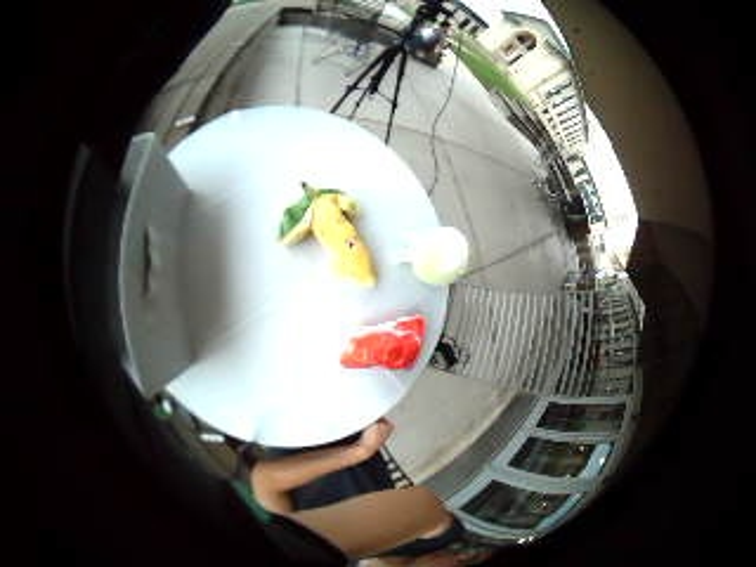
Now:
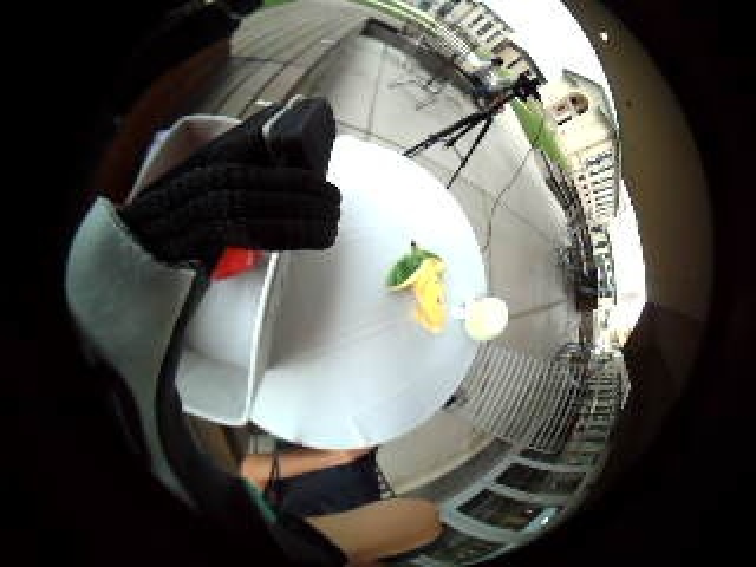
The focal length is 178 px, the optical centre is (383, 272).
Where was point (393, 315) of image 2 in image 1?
[302, 273]
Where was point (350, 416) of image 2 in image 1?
[295, 404]
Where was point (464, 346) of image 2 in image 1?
[423, 293]
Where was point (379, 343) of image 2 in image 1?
[297, 310]
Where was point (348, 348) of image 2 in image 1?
[262, 323]
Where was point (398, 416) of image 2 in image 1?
[358, 397]
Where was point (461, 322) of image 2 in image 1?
[408, 266]
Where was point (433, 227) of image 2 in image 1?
[338, 162]
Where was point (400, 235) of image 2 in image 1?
[295, 180]
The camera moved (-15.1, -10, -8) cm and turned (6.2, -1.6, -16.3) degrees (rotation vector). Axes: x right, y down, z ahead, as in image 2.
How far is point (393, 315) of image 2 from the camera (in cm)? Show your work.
Match in image 1: (302, 273)
Lens distortion: small
Without the rotation = (302, 273) rotated by (-6.2, 1.6, 16.3) degrees = (308, 270)
Parallax in x = 308 - 393 = -85 px
Pixels from centre = 308 - 383 = -75 px
Depth = (focal length · move right - pixels from centre · move ahead) / parallax = (178 · (-15.1) - (-75) · (-8)) / (-85) = (-2687.8 - 600) / (-85) = -3287.8 / (-85) = 38.7 cm
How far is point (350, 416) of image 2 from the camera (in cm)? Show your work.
Match in image 1: (295, 404)
Lens distortion: too large to triangulate
Depth by eye ≈ 32.1 cm
